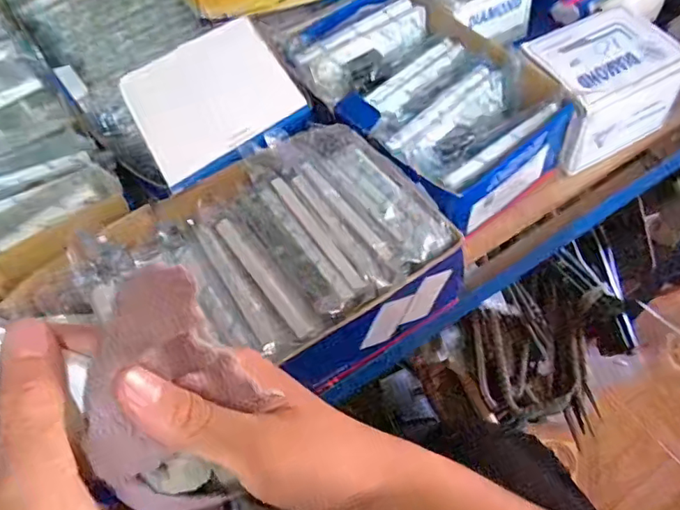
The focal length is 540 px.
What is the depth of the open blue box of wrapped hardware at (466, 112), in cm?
45.0
